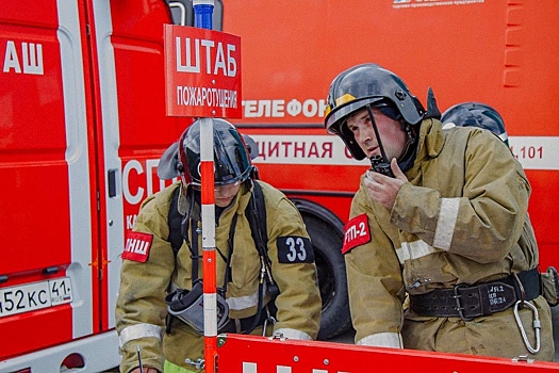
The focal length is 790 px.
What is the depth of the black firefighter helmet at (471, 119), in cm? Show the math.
Edge pixels: (441, 116), (507, 135)
Real size ≈ 39.3 cm
Size in the image = √((507 − 441)² + (135 − 116)²) = 69 px
Distance = focal length × real size ÷ size in the image = 790 × 39.3 ÷ 69 = 450.0 cm
